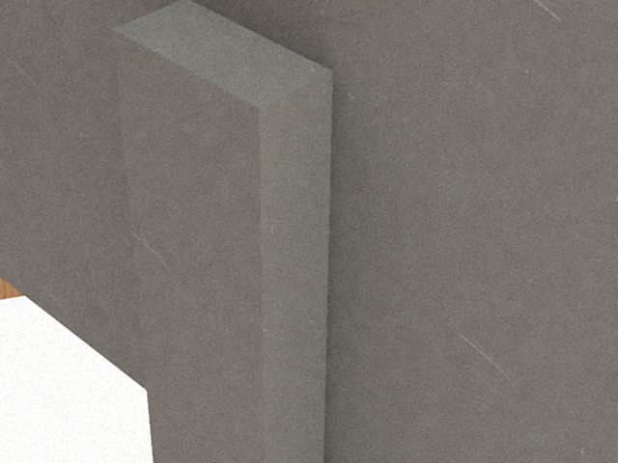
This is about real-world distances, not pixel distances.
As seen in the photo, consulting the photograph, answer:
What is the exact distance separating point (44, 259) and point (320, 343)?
0.158 meters

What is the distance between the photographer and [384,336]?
0.352m

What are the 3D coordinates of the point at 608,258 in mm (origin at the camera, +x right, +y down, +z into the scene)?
(65, 6, 280)

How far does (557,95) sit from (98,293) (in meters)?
0.240

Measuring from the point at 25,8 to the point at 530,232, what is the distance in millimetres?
201

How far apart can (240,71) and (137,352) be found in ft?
0.575

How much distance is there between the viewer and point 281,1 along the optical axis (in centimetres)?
32.3

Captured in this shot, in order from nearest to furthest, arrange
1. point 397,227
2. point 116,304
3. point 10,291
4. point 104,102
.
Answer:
point 397,227, point 104,102, point 116,304, point 10,291

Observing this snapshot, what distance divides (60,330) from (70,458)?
91 millimetres

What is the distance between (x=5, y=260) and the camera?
1.687 feet

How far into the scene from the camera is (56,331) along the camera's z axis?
2.170ft

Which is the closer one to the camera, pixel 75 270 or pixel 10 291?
pixel 75 270

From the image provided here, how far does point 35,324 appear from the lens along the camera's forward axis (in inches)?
26.19

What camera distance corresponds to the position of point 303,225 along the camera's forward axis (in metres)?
0.337

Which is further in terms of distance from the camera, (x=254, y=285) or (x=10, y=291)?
(x=10, y=291)

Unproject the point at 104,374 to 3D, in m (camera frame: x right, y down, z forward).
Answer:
(-0.101, 0.071, 0.636)

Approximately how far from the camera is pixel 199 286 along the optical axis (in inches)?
14.14

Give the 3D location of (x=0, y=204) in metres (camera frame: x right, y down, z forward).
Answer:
(-0.118, -0.011, 0.495)

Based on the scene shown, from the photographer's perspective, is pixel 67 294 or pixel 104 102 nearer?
pixel 104 102

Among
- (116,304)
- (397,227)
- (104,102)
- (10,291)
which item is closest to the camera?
(397,227)

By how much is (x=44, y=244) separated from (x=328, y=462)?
0.148 metres

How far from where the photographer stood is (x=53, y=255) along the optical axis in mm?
480

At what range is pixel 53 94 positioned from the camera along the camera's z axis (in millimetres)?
427
